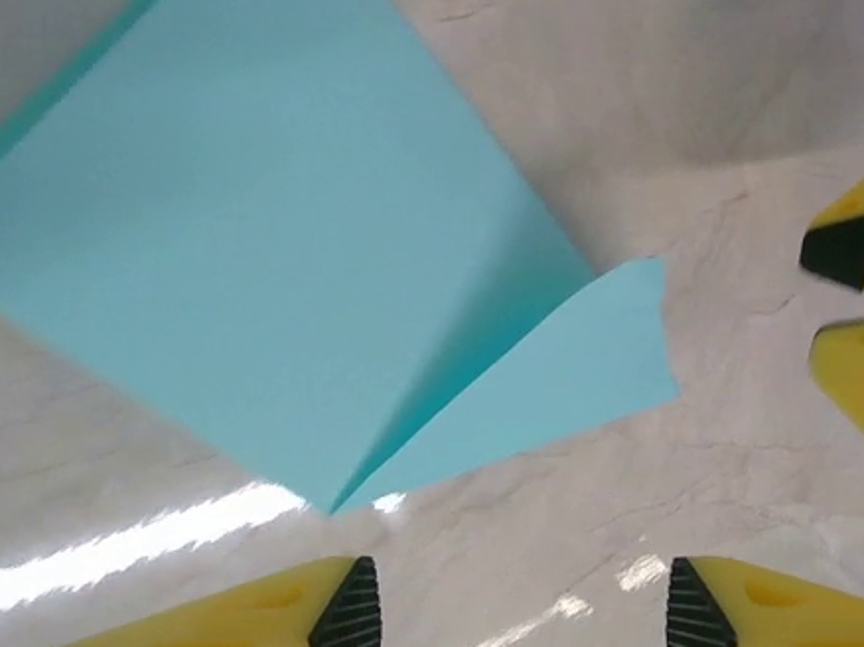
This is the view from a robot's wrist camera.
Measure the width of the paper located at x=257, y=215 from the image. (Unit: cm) ~12.2 centimetres.
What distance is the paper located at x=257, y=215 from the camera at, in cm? ~16.2 centimetres.
